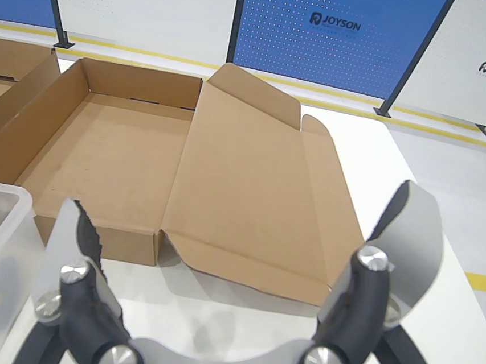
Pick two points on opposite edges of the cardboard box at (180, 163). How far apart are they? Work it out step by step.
Physical span ≈ 48.6 cm
Endpoints: (0, 123), (350, 201)
Span in pixels = √((350 - 0)² + (201 - 123)²) = 359 px
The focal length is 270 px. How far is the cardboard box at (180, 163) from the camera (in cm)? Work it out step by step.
Distance = focal length × physical span / span in pixels = 270 × 48.6 / 359 = 36.6 cm
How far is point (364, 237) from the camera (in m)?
0.377
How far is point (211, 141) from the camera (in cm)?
37.1
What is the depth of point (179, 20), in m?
2.190
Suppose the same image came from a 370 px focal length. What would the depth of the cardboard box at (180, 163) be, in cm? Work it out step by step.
Distance = focal length × physical span / span in pixels = 370 × 48.6 / 359 = 50.1 cm
